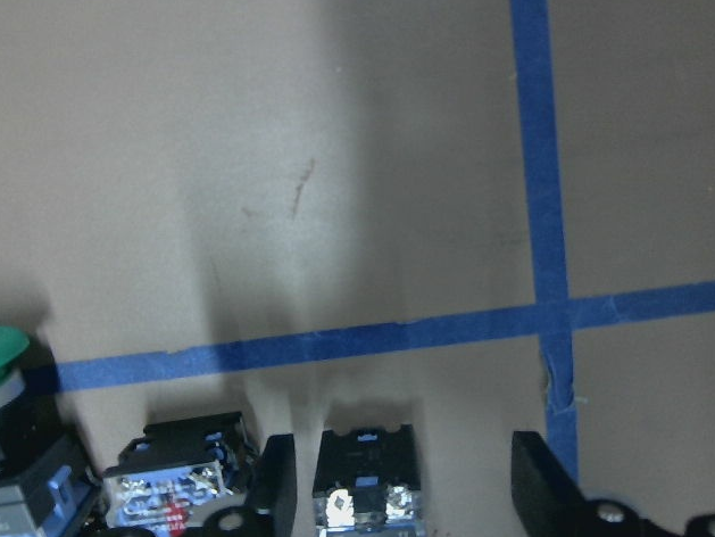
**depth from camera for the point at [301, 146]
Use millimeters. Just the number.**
152

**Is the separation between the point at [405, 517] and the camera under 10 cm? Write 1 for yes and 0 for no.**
0

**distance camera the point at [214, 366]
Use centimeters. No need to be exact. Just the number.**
17

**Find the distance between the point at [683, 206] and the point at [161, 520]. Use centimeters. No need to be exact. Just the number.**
18

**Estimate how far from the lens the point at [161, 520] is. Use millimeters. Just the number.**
148

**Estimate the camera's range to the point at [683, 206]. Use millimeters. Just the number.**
154

